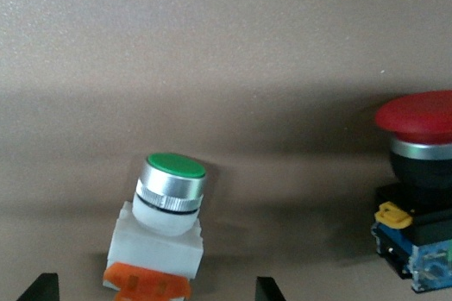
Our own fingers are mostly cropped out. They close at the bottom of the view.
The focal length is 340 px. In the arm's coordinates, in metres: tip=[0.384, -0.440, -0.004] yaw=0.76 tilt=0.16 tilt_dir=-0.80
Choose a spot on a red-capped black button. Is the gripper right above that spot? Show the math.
Red-capped black button: pixel (420, 116)
Spot straight below the gripper: (158, 291)
Offset right in the image ~ 0.100 m
Offset up in the image ~ 0.087 m
Image right, in the arm's axes = (cos(yaw), sin(yaw)) = (cos(0.76), sin(0.76)) = (0.725, 0.689)
Image up, in the arm's axes = (-sin(yaw), cos(yaw)) = (-0.689, 0.725)
Move = offset right * image right + offset up * image up = 0.100 * (0.725, 0.689) + 0.087 * (-0.689, 0.725) = (0.013, 0.132) m
Target = tip + move = (0.384, -0.440) + (0.013, 0.132) = (0.397, -0.308) m
Length of the move = sqrt(0.013**2 + 0.132**2) = 0.133 m
Lined up (within 0.02 m)? 0.133 >= 0.02, so no
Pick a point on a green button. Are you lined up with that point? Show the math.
Green button: pixel (174, 164)
Spot straight below the gripper: (158, 291)
Offset right in the image ~ 0.011 m
Offset up in the image ~ 0.070 m
Image right, in the arm's axes = (cos(yaw), sin(yaw)) = (cos(0.76), sin(0.76)) = (0.725, 0.689)
Image up, in the arm's axes = (-sin(yaw), cos(yaw)) = (-0.689, 0.725)
Move = offset right * image right + offset up * image up = 0.011 * (0.725, 0.689) + 0.070 * (-0.689, 0.725) = (-0.040, 0.058) m
Target = tip + move = (0.384, -0.440) + (-0.040, 0.058) = (0.344, -0.382) m
Length of the move = sqrt((-0.040)**2 + 0.058**2) = 0.070 m
Lined up (within 0.02 m)? 0.070 >= 0.02, so no
